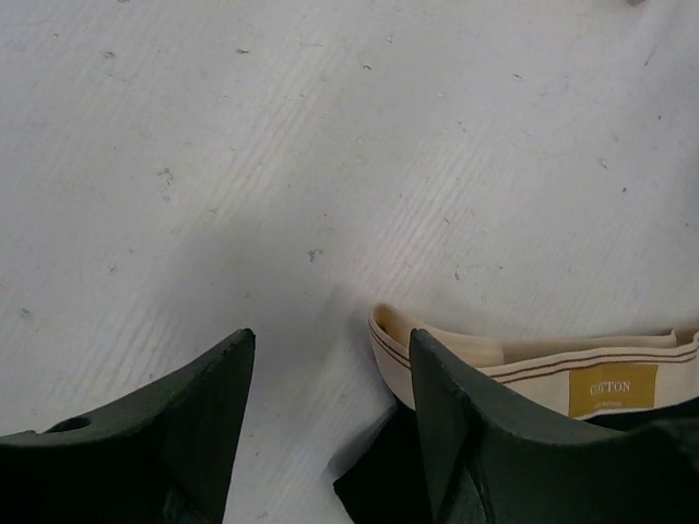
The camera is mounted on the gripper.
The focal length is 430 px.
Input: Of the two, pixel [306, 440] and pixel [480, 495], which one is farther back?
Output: pixel [306, 440]
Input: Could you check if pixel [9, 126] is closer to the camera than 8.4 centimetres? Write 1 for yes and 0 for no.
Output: 0
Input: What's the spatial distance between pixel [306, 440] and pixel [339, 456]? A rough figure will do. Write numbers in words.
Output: two centimetres
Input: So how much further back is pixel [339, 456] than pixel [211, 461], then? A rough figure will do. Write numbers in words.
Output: nine centimetres
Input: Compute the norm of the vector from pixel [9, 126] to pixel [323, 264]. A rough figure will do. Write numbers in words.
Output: thirteen centimetres
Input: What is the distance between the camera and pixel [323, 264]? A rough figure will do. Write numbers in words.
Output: nineteen centimetres
